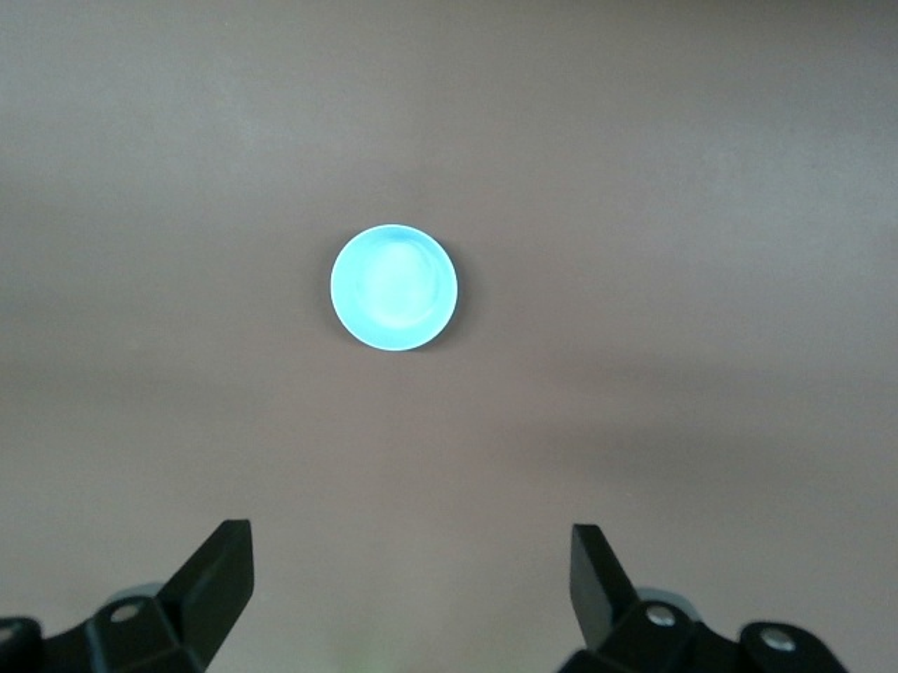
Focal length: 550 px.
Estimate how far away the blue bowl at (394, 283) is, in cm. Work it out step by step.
Physical span ≈ 12.1 cm
Opposite edges: (331, 287), (456, 287)
Span in pixels = 456 − 331 = 125 px
Depth = focal length × physical span / span in pixels = 550 × 12.1 / 125 = 53.2 cm
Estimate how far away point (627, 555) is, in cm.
61.3
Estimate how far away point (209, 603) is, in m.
0.123
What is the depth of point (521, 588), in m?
0.625
